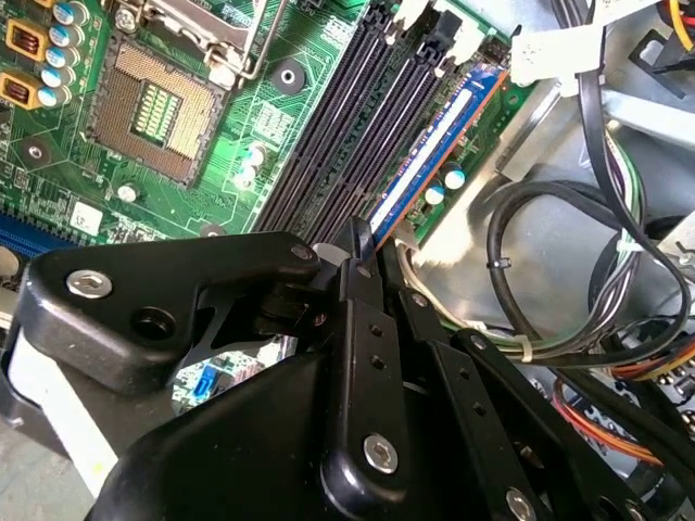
> Could you estimate how much farther the spot at pixel (87, 217) is from the camera than the spot at pixel (682, 239)?
It's 4.2 cm deeper.
> What's the length of the vector from the spot at pixel (326, 351) to the ram located at (434, 147)?
Looks like 7.7 cm.
> distance from camera to the ram located at (434, 147)?
It's roughly 13.5 cm from the lens.
> Which is nearest the camera out of the spot at pixel (326, 351) and the spot at pixel (621, 163)?
the spot at pixel (326, 351)
